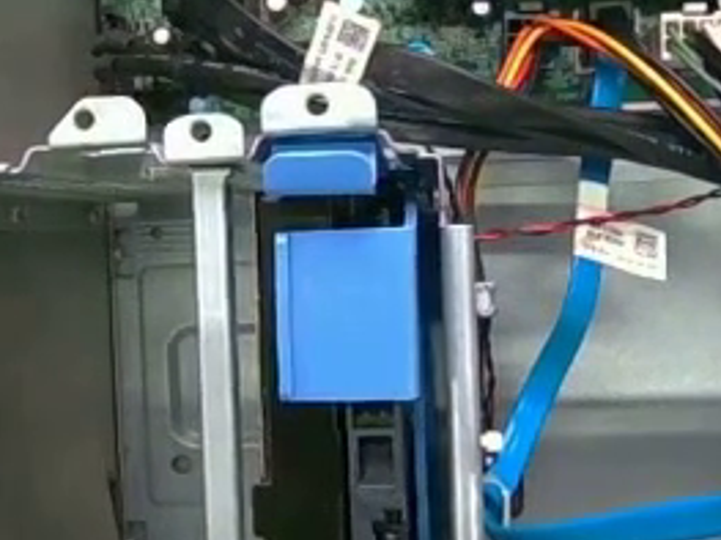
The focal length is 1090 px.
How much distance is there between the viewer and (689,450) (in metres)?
0.319

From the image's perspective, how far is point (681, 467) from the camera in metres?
0.320

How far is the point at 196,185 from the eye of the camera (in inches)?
6.66

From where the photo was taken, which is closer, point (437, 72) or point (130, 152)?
point (130, 152)

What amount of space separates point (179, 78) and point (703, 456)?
0.604 ft

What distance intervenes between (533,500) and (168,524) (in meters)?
0.109

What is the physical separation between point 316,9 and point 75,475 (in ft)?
0.462

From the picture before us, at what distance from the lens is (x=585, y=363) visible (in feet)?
1.052

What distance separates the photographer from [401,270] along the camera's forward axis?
0.540 feet

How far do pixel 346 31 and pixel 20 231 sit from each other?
0.088 metres

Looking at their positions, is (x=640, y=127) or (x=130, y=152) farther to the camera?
(x=640, y=127)

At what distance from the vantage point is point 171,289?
32.4cm

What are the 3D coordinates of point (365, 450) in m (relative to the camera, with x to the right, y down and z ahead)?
(0.001, 0.028, 0.170)

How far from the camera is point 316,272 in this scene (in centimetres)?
16.5

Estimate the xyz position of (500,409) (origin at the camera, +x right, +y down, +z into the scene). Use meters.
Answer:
(0.041, 0.041, 0.323)

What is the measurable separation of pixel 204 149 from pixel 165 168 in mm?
12

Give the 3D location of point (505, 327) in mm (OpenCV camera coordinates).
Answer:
(43, 17, 321)

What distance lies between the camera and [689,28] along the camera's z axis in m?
0.272

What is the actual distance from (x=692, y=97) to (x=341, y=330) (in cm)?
12.4

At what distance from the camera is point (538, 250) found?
1.047 feet
